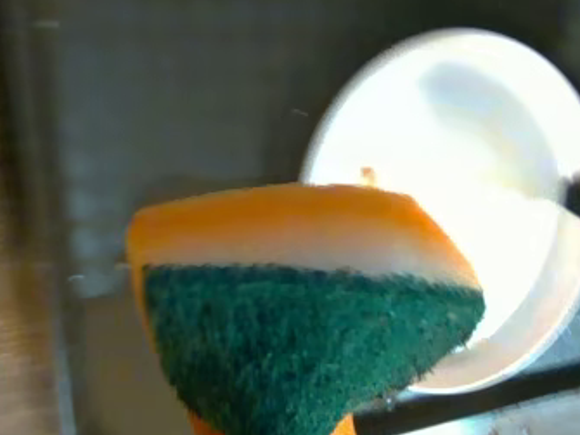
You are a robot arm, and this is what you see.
Give me the depth of point <122, 193>. I need it in inches. A rough figure will do. Say it as you would aloud.
ten inches
Give me the depth of point <546, 28>. I need it in inches. A rough figure will do. Say it as you would aloud.
thirteen inches
Give me the depth of point <288, 415>. I need it in inches. A rough figure will do. Say it as you would aloud.
three inches
Give me the depth of point <68, 49>. I need it in inches. A rough figure will do. Say it as you would aloud.
ten inches
Give me the depth of point <174, 78>. I need it in inches. A rough figure will do. Say it as you would aloud.
ten inches
